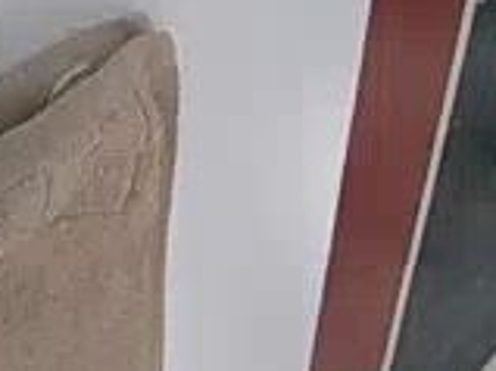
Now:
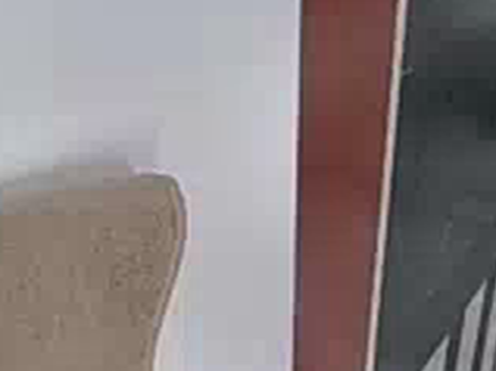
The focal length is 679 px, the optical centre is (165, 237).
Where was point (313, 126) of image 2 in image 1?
[351, 170]
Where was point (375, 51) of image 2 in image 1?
[425, 100]
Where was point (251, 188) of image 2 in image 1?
[273, 303]
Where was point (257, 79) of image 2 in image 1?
[297, 185]
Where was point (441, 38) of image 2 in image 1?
[494, 94]
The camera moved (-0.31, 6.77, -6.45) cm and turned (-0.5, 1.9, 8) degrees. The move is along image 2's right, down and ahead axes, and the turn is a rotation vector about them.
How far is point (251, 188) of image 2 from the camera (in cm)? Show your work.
Match in image 1: (273, 303)
Lens distortion: small
Corrected for the turn = (273, 303) rotated by (0.5, -1.9, -8) degrees = (258, 283)
Disparity in y = 283 - 188 = 95 px
Pixels from centre = 283 - 237 = 46 px
Depth = (focal length * move down - pixels from centre * move ahead) / disparity = (679 * 6.77 - 46 * (-6.45)) / 95 = (4596.83 - (-296.7)) / 95 = 4893.53 / 95 = 51.5 cm
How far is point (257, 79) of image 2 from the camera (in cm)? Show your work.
Match in image 1: (297, 185)
Lens distortion: small
Corrected for the turn = (297, 185) rotated by (0.5, -1.9, -8) degrees = (265, 163)
Disparity in y = 163 - 79 = 84 px
Pixels from centre = 163 - 237 = -74 px
Depth = (focal length * move down - pixels from centre * move ahead) / disparity = (679 * 6.77 - (-74) * (-6.45)) / 84 = (4596.83 - 477.3) / 84 = 4119.53 / 84 = 49.0 cm
